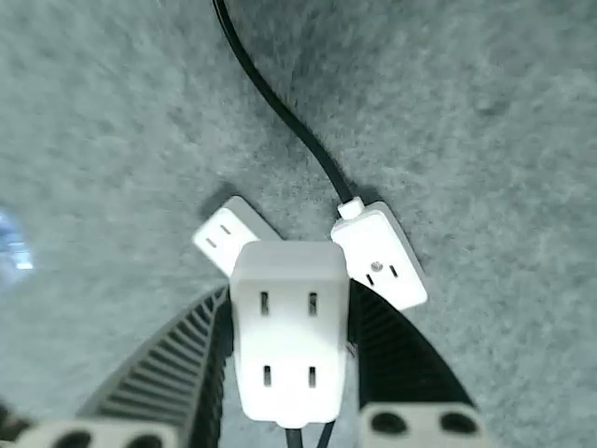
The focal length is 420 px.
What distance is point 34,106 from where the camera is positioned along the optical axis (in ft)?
0.756

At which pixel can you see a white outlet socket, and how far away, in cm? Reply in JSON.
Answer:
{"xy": [288, 336], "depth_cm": 11.6}

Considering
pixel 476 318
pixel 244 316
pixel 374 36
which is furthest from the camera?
pixel 476 318

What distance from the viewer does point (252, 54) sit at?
0.625 ft

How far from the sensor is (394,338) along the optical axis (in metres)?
0.101

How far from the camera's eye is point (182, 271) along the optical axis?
0.250 metres

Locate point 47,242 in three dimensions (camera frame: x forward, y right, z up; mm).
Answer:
(264, -156, -10)

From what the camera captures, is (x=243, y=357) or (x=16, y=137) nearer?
(x=243, y=357)

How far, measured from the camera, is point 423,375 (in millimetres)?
87

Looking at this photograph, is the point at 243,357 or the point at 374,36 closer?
the point at 243,357

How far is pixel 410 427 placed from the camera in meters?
0.071

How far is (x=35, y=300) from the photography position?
291mm

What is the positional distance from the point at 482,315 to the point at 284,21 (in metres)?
0.167

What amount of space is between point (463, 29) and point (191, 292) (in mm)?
194

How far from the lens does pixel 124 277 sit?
263 millimetres

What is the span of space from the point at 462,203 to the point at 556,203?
0.038 meters

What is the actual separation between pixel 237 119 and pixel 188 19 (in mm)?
50

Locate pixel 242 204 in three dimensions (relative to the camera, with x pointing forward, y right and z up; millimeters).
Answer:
(216, -28, 11)
